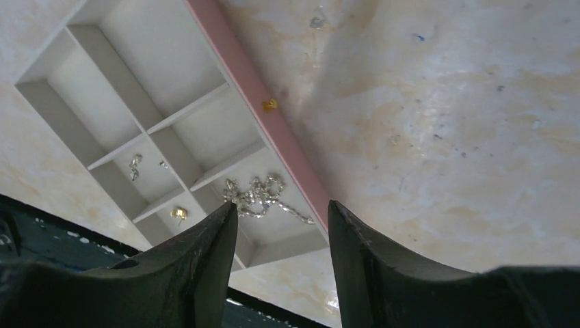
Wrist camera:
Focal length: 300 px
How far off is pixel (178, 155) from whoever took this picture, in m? Roughly 0.232 m from the viewpoint.
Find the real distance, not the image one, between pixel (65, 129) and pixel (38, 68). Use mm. Approximately 50 mm.
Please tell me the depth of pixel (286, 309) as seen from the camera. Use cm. About 30.5 cm from the camera.
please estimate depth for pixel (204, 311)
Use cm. Maybe 8.8 cm.
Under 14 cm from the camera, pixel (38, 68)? No.
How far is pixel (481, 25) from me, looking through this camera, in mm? Maybe 153 mm.
